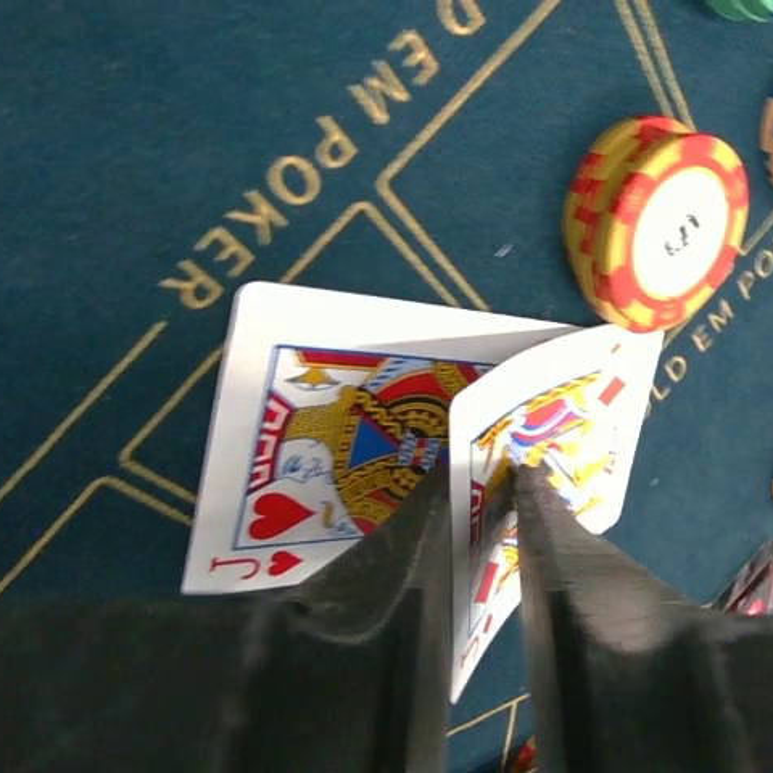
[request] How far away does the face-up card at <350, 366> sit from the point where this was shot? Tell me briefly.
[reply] Approximately 13.1 centimeters.
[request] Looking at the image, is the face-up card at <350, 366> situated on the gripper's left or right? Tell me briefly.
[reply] Left, I think.
